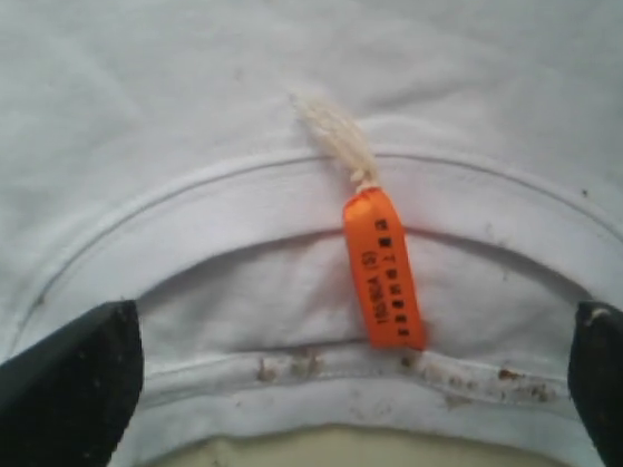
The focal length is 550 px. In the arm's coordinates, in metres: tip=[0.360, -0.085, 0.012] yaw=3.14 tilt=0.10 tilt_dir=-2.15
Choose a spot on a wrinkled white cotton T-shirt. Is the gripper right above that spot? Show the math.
Wrinkled white cotton T-shirt: at (526, 90)
Where the gripper would land: (358, 309)
Gap right in the image ≈ 0.043 m
Gap up in the image ≈ 0.051 m
Image right, in the arm's axes = (cos(yaw), sin(yaw)) = (cos(3.14), sin(3.14)) = (-1.000, 0.002)
Image up, in the arm's axes = (-sin(yaw), cos(yaw)) = (-0.002, -1.000)
Move = gap right × image right + gap up × image up = 0.043 × (-1.000, 0.002) + 0.051 × (-0.002, -1.000) = (-0.043, -0.051) m
New position = tip + move = (0.360, -0.085) + (-0.043, -0.051) = (0.317, -0.136) m
Distance to move = √((-0.043)² + (-0.051)²) = 0.067 m
Lined up (within 0.02 m)? 0.067 ≥ 0.02, so no
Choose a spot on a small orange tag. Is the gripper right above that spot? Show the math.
Small orange tag: at (382, 275)
Where the gripper would land: (358, 309)
Gap right in the image ≈ 0.006 m
Gap up in the image ≈ 0.010 m
Image right, in the arm's axes = (cos(yaw), sin(yaw)) = (cos(3.14), sin(3.14)) = (-1.000, 0.002)
Image up, in the arm's axes = (-sin(yaw), cos(yaw)) = (-0.002, -1.000)
Move = gap right × image right + gap up × image up = 0.006 × (-1.000, 0.002) + 0.010 × (-0.002, -1.000) = (-0.006, -0.010) m
New position = tip + move = (0.360, -0.085) + (-0.006, -0.010) = (0.354, -0.095) m
Distance to move = √((-0.006)² + (-0.010)²) = 0.012 m
Lined up (within 0.02 m)? 0.012 < 0.02, so yes
